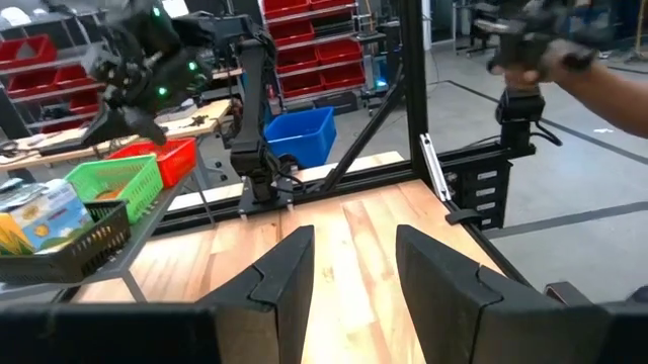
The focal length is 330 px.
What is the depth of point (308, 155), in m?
1.883
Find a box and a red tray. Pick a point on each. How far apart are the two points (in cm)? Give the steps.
Box: pixel (46, 217), depth ≈ 36.8 cm
Red tray: pixel (176, 153), depth ≈ 57.9 cm
Difference in the image plane ≈ 10.8 cm
Depth difference = 57.9 - 36.8 = 21.1 cm
Straight-line distance = √(difference in the image plane² + depth difference²) = √(10.8² + 21.1²) = 23.7 cm
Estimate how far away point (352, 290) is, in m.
0.496
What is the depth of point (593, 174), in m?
2.130
